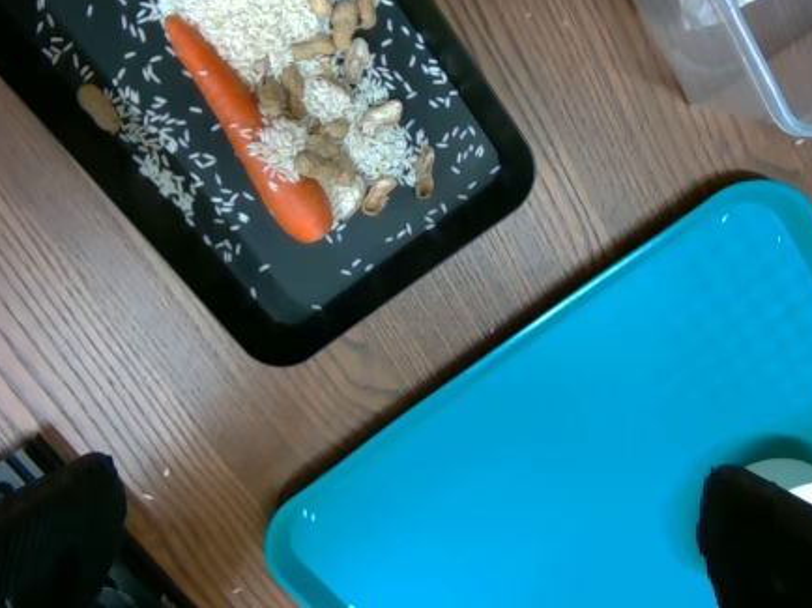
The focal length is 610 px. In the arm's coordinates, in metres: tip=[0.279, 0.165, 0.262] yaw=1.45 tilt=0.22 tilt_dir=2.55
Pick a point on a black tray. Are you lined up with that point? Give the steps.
Black tray: at (285, 307)
Where the gripper would land: (365, 214)
Offset right in the picture: about -0.048 m
Offset up in the picture: about -0.057 m
Picture right, in the arm's axes = (cos(yaw), sin(yaw)) = (cos(1.45), sin(1.45)) = (0.121, 0.993)
Picture up, in the arm's axes = (-sin(yaw), cos(yaw)) = (-0.993, 0.121)
Move = offset right * picture right + offset up * picture up = -0.048 * (0.121, 0.993) + (-0.057) * (-0.993, 0.121) = (0.051, -0.055) m
Goal = tip + move = (0.279, 0.165) + (0.051, -0.055) = (0.330, 0.110) m
Length of the move = sqrt(0.051^2 + (-0.055)^2) = 0.075 m
Lined up (within 0.02 m)? 0.075 >= 0.02, so no
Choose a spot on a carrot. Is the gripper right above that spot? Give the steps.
Carrot: at (296, 202)
Where the gripper would land: (365, 214)
Offset right in the picture: about -0.037 m
Offset up in the picture: about 0.010 m
Picture right, in the arm's axes = (cos(yaw), sin(yaw)) = (cos(1.45), sin(1.45)) = (0.121, 0.993)
Picture up, in the arm's axes = (-sin(yaw), cos(yaw)) = (-0.993, 0.121)
Move = offset right * picture right + offset up * picture up = -0.037 * (0.121, 0.993) + 0.010 * (-0.993, 0.121) = (-0.014, -0.036) m
Goal = tip + move = (0.279, 0.165) + (-0.014, -0.036) = (0.265, 0.129) m
Length of the move = sqrt((-0.014)^2 + (-0.036)^2) = 0.039 m
Lined up (within 0.02 m)? 0.039 >= 0.02, so no
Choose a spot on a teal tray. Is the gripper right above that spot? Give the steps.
Teal tray: at (713, 361)
Where the gripper would land: (365, 214)
Offset right in the picture: about 0.228 m
Offset up in the picture: about -0.099 m
Picture right, in the arm's axes = (cos(yaw), sin(yaw)) = (cos(1.45), sin(1.45)) = (0.121, 0.993)
Picture up, in the arm's axes = (-sin(yaw), cos(yaw)) = (-0.993, 0.121)
Move = offset right * picture right + offset up * picture up = 0.228 * (0.121, 0.993) + (-0.099) * (-0.993, 0.121) = (0.126, 0.214) m
Goal = tip + move = (0.279, 0.165) + (0.126, 0.214) = (0.405, 0.379) m
Length of the move = sqrt(0.126^2 + 0.214^2) = 0.248 m
Lined up (within 0.02 m)? 0.248 >= 0.02, so no
